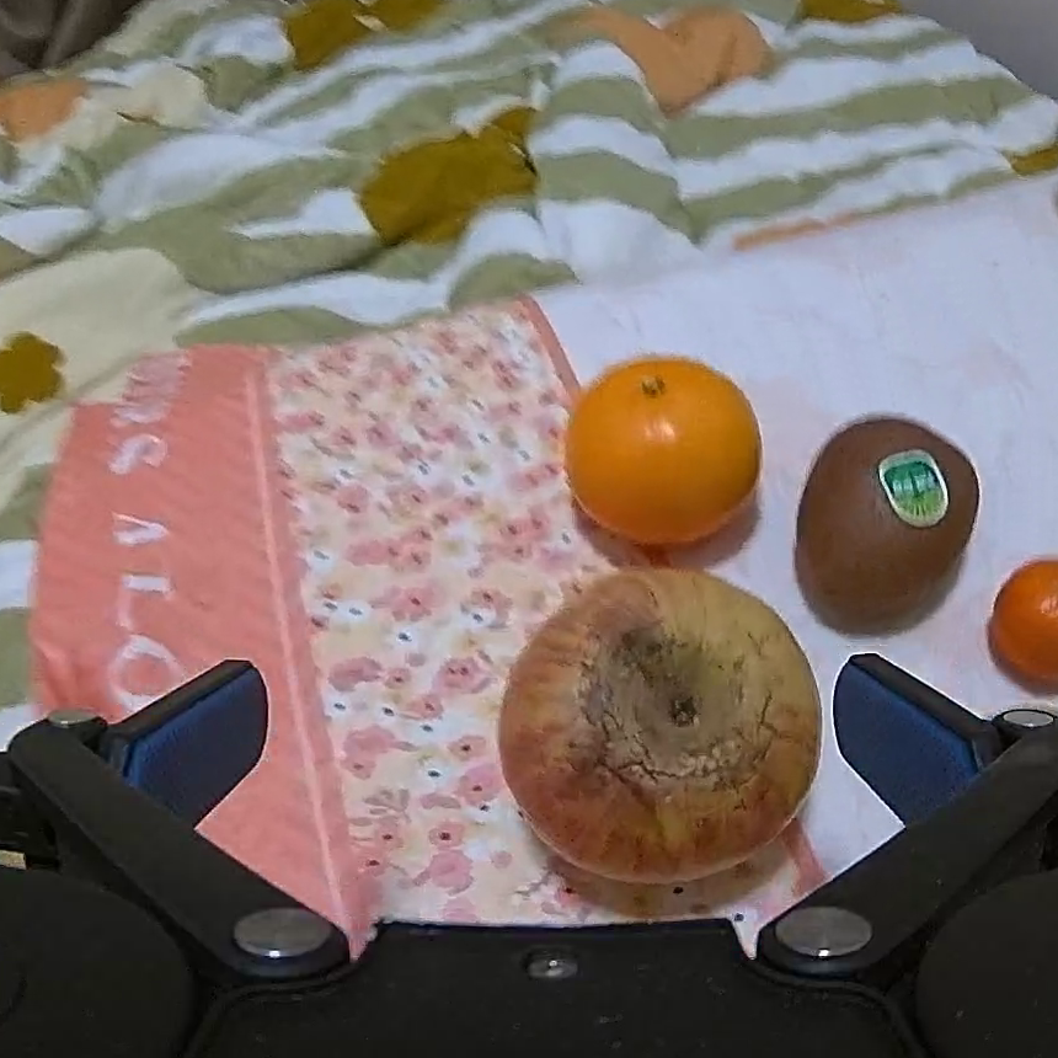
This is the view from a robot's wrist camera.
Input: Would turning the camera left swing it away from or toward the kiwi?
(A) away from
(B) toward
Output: A
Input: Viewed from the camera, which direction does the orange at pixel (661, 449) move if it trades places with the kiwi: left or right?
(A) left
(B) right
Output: B
